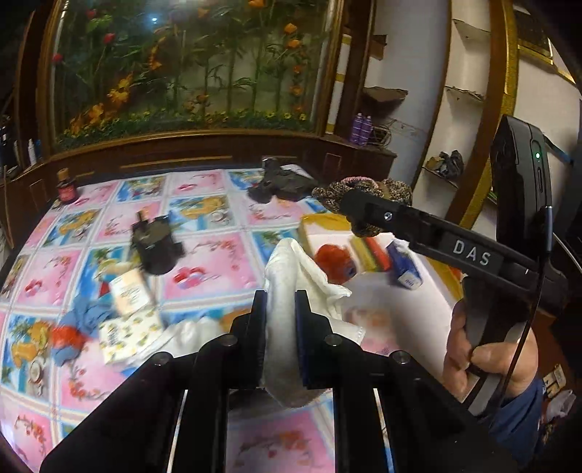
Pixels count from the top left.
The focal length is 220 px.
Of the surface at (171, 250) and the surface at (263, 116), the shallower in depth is the surface at (171, 250).
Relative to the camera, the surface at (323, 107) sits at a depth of 123.6 cm.
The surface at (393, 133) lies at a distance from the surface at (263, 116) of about 97.8 cm.
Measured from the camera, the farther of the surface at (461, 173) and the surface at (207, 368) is the surface at (461, 173).
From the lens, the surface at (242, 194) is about 49.5 cm away.
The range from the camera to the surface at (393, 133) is 140.8 cm.
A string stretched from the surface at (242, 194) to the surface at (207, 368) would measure 46.0 cm.
